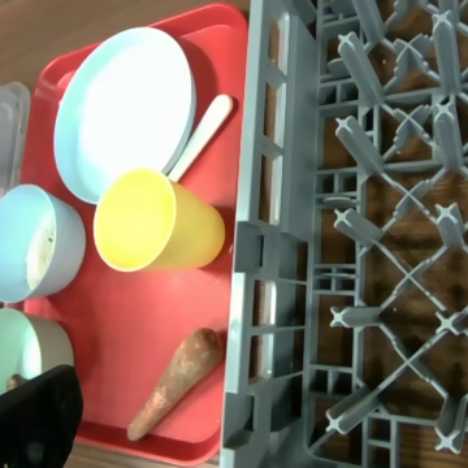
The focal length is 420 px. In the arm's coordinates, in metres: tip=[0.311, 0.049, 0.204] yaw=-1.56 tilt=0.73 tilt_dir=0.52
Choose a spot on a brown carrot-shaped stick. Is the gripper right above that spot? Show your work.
Brown carrot-shaped stick: at (199, 352)
Where the gripper would land: (408, 341)
Error right in the picture ~ -0.152 m
Error up in the picture ~ -0.012 m
Picture right, in the arm's axes = (cos(yaw), sin(yaw)) = (cos(-1.56), sin(-1.56)) = (0.011, -1.000)
Picture up, in the arm's axes = (-sin(yaw), cos(yaw)) = (1.000, 0.011)
Move = error right * picture right + error up * picture up = -0.152 * (0.011, -1.000) + (-0.012) * (1.000, 0.011) = (-0.014, 0.152) m
New position = tip + move = (0.311, 0.049) + (-0.014, 0.152) = (0.297, 0.201) m
Distance to move = sqrt((-0.014)**2 + 0.152**2) = 0.153 m
Lined up (within 0.02 m)? 0.153 >= 0.02, so no
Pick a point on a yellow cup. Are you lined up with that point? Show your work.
Yellow cup: at (185, 221)
Where the gripper would land: (408, 341)
Error right in the picture ~ -0.136 m
Error up in the picture ~ 0.079 m
Picture right, in the arm's axes = (cos(yaw), sin(yaw)) = (cos(-1.56), sin(-1.56)) = (0.011, -1.000)
Picture up, in the arm's axes = (-sin(yaw), cos(yaw)) = (1.000, 0.011)
Move = error right * picture right + error up * picture up = -0.136 * (0.011, -1.000) + 0.079 * (1.000, 0.011) = (0.078, 0.137) m
New position = tip + move = (0.311, 0.049) + (0.078, 0.137) = (0.389, 0.186) m
Distance to move = sqrt(0.078**2 + 0.137**2) = 0.158 m
Lined up (within 0.02 m)? 0.158 >= 0.02, so no
